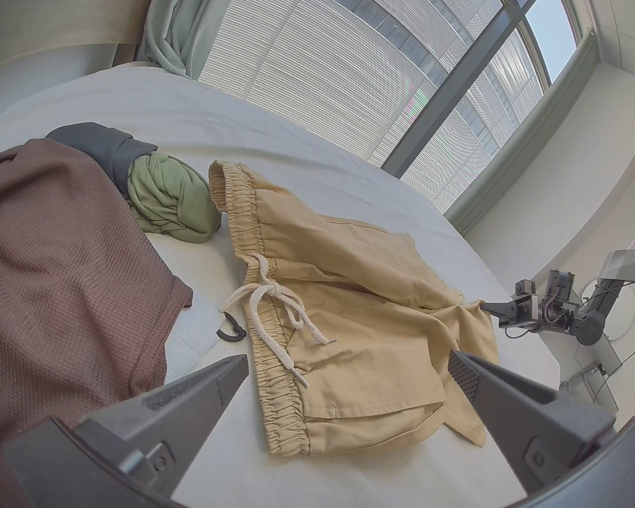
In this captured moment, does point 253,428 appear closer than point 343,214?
Yes

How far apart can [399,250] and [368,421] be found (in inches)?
13.88

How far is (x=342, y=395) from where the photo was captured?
0.514 feet

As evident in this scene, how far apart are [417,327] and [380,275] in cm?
9.0

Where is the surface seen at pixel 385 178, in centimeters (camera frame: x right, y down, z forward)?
(35.9, -41.0, 107.3)

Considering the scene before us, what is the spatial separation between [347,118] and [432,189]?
3.010ft

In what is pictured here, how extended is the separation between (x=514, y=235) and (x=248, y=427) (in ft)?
7.157

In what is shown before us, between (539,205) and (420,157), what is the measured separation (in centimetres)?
119.2

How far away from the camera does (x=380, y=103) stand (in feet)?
3.595

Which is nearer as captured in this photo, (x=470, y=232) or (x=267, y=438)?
(x=267, y=438)

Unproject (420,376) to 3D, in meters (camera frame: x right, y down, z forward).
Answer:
(0.098, 0.122, 0.178)

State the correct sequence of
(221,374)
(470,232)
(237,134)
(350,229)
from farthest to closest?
1. (470,232)
2. (237,134)
3. (350,229)
4. (221,374)

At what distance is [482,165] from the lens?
143.5 centimetres

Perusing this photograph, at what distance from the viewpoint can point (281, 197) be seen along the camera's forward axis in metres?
0.214

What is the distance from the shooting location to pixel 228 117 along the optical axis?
53.9 centimetres

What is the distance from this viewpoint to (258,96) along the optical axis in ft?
3.146

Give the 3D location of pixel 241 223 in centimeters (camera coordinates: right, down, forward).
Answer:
(-7.2, -2.8, 19.9)

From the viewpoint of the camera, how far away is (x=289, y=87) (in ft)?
3.145

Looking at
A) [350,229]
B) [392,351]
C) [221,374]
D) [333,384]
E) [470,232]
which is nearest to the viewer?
[221,374]

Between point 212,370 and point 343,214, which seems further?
point 343,214

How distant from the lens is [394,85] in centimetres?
101.5

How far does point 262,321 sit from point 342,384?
8.9 cm

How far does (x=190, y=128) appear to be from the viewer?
0.379 m
